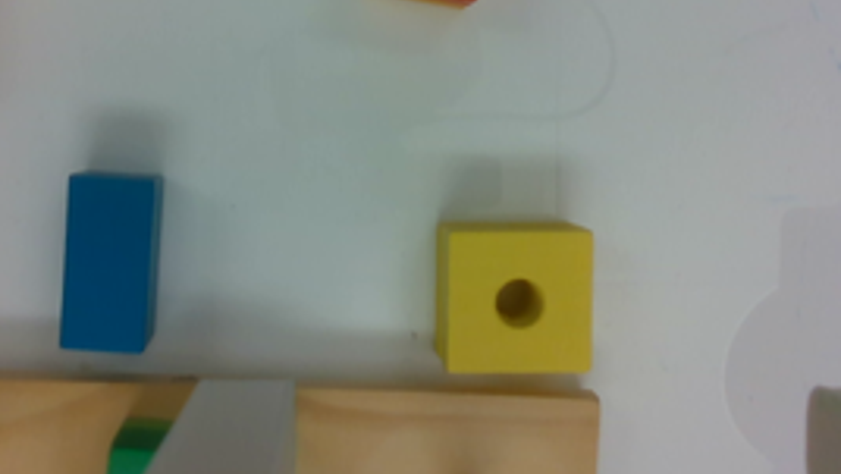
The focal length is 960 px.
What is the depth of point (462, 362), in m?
0.334
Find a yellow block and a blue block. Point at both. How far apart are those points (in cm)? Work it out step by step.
Yellow block: at (516, 280), depth ~ 34.7 cm
Blue block: at (114, 211), depth ~ 32.9 cm
Difference in the image plane ~ 14.3 cm
Depth difference = 34.7 - 32.9 = 1.8 cm
Total distance = sqrt(difference in the image plane**2 + depth difference**2) = sqrt(14.3**2 + 1.8**2) = 14.4 cm
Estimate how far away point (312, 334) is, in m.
0.362
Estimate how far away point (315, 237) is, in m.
0.360
